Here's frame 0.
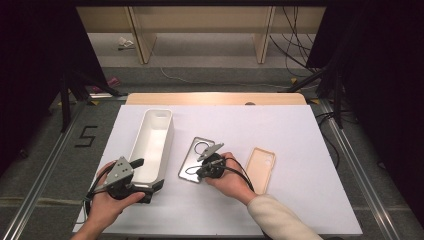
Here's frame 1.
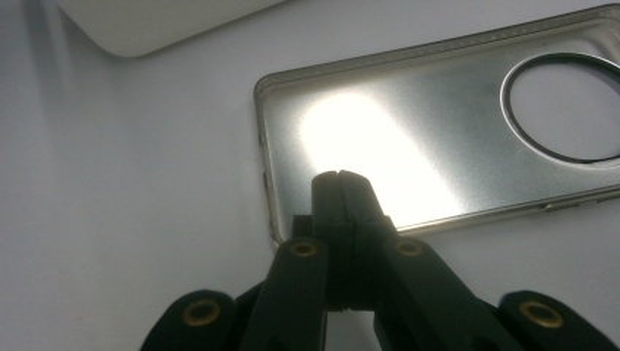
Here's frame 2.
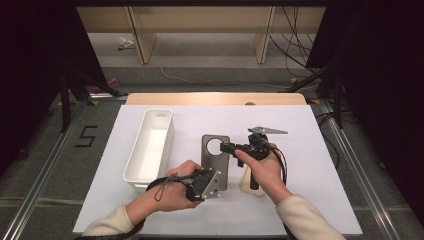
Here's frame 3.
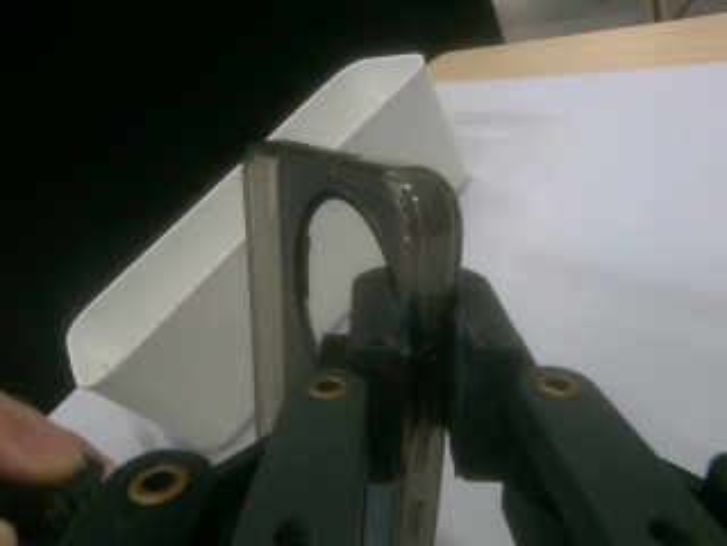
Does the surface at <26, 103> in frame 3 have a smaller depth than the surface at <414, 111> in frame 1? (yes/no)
no
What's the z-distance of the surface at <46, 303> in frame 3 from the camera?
876 millimeters
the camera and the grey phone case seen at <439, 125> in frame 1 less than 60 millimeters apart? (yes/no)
no
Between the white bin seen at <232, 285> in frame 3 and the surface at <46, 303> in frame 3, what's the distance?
777 millimeters
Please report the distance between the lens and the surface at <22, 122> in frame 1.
151 millimeters
